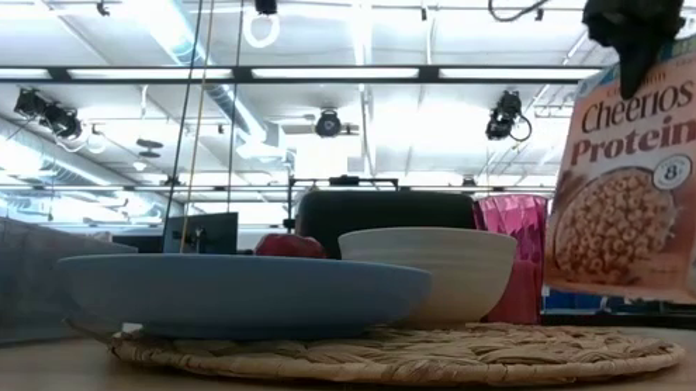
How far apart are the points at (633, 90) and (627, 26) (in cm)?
7.5
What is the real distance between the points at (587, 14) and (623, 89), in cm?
10.2
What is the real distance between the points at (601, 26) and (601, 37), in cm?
2.5
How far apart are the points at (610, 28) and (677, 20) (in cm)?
8.1
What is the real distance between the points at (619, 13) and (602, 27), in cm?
7.9
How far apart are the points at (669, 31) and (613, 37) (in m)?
0.07
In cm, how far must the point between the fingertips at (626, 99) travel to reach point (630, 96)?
0.7
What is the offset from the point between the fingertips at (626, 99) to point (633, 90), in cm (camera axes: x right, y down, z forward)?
0.4, -0.7, -0.9
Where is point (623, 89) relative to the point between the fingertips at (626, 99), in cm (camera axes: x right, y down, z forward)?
-0.5, -1.1, -0.3
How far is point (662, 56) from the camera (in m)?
0.55
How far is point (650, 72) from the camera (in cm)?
55.7
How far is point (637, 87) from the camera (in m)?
0.57
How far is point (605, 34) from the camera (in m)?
0.62
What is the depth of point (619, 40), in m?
0.56
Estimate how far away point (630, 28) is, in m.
0.54
